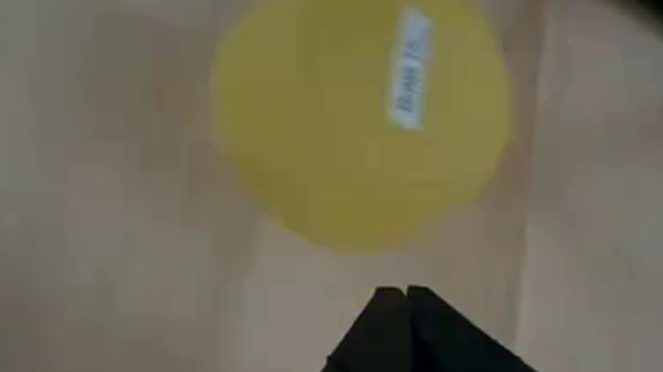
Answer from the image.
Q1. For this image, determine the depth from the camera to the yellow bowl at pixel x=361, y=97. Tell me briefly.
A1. Looks like 20.9 centimetres.

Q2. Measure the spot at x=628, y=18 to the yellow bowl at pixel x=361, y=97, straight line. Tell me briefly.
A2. ~24.3 centimetres

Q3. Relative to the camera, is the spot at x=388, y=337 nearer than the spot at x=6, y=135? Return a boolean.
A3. true

